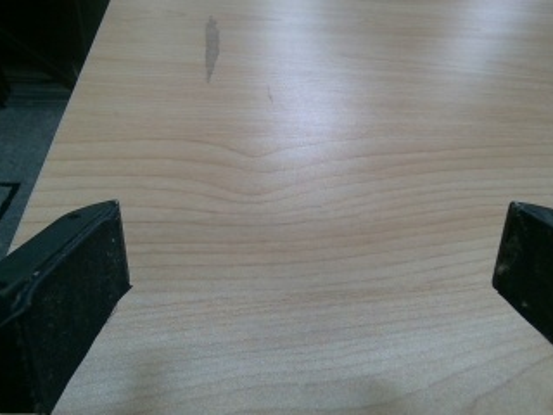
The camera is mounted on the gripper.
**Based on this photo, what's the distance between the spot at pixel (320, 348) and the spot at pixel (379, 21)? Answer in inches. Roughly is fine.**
Roughly 12 inches.

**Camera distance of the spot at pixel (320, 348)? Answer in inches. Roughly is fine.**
Close to 6 inches.

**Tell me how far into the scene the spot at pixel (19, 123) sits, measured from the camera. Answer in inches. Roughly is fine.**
Around 50 inches.

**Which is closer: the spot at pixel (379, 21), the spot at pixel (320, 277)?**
The spot at pixel (320, 277) is closer to the camera.

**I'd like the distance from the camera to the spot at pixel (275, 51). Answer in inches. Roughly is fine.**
About 11 inches from the camera.

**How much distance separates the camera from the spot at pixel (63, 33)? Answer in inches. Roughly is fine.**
Somewhere near 47 inches.

